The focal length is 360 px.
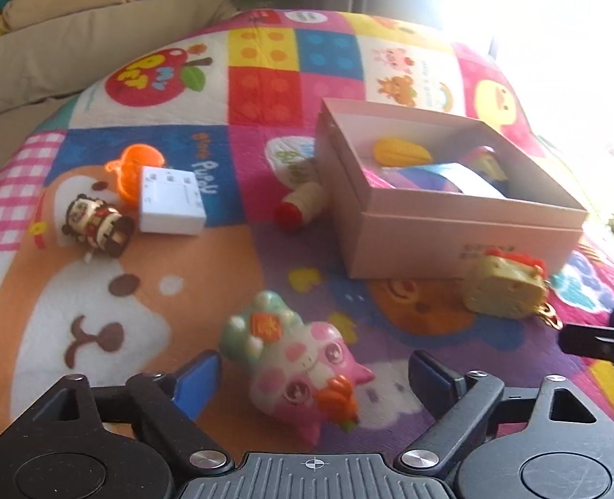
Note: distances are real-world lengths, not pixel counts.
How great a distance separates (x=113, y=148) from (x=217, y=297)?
24.5 cm

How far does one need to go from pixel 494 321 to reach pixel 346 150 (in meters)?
0.157

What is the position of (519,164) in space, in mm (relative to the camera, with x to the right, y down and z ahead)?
(210, -87, 307)

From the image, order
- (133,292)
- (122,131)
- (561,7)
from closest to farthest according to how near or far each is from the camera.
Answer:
1. (133,292)
2. (122,131)
3. (561,7)

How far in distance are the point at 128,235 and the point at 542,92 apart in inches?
98.95

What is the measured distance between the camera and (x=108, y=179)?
0.307m

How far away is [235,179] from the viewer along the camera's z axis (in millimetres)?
330

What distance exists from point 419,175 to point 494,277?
0.397ft

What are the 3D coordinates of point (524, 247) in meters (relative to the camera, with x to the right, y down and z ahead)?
(0.162, -0.003, 0.233)

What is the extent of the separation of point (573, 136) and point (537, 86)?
1.745 feet

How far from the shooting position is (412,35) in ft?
1.770

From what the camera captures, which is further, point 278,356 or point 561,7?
point 561,7

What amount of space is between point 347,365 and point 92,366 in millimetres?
135

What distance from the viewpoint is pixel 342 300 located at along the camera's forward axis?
0.220 metres

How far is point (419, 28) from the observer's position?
568 mm

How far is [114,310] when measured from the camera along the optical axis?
0.194 meters

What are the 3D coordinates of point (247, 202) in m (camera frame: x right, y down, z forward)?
(-0.050, -0.040, 0.300)

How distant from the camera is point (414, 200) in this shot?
20.1 centimetres

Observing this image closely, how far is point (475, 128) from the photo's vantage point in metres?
0.370

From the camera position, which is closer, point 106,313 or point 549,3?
point 106,313

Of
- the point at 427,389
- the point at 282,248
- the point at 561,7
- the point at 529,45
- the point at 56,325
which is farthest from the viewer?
the point at 529,45

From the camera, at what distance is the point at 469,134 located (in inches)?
14.76
